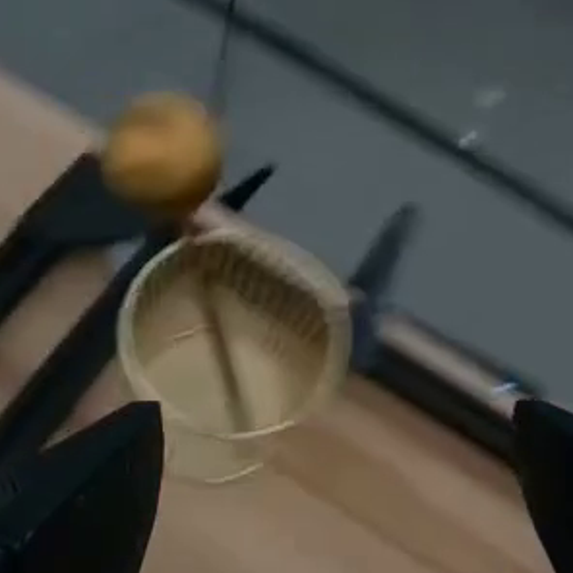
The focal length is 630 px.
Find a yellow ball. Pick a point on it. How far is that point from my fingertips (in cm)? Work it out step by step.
Where the fingertips would meet: pixel (349, 430), depth ~ 11.0 cm
Yellow ball: pixel (165, 151), depth ~ 20.7 cm
Ahead = object depth - fingertip depth = 20.7 - 11.0 = 9.7 cm
Right of the fingertips ~ -5.2 cm
Down from the fingertips ~ -7.5 cm
Distance = sqrt(ahead**2 + right**2 + down**2) = sqrt(9.7**2 + (-5.2)**2 + (-7.5)**2) = 13.3 cm
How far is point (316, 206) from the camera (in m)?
1.374
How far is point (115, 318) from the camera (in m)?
0.305
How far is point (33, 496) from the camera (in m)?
0.067
